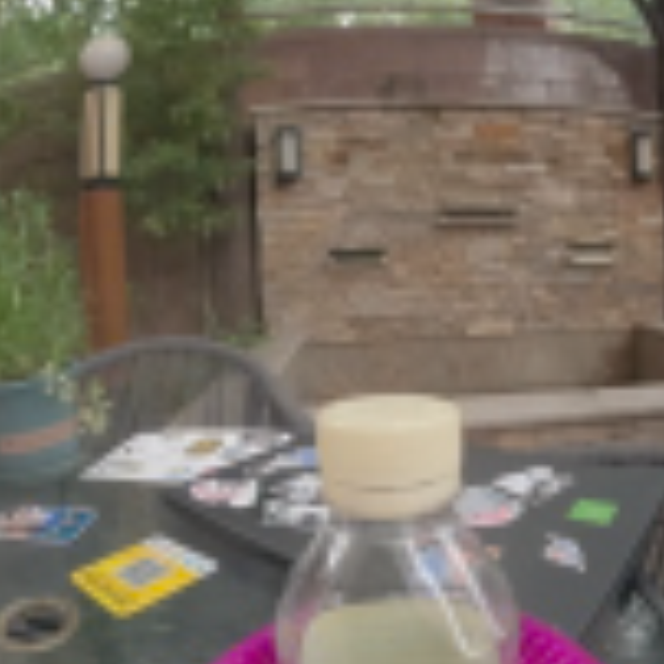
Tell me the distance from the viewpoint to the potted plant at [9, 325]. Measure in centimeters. ~53.4 centimeters
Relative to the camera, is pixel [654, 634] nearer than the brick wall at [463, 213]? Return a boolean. true
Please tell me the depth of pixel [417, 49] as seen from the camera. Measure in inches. ~123.7 inches
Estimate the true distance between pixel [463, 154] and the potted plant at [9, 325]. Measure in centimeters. ~308.2 centimeters
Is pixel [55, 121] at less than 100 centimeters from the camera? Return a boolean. false
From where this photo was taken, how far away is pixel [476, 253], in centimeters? ~330.7 centimeters
